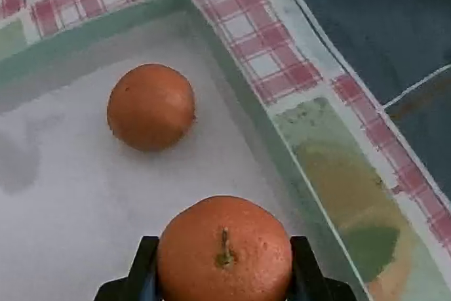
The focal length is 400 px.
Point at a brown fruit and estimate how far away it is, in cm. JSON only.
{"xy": [223, 255], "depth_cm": 9.7}
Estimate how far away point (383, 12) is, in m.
0.211
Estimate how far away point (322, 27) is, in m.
0.207
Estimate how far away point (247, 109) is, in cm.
16.4
